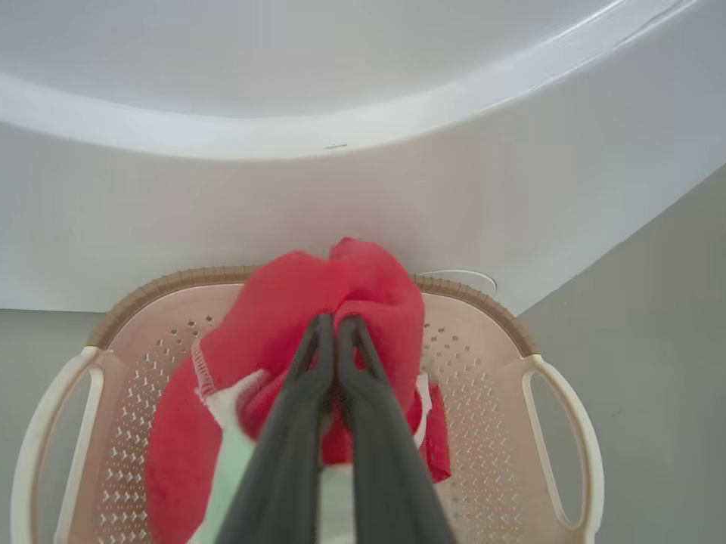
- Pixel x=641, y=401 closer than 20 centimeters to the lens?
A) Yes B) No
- B
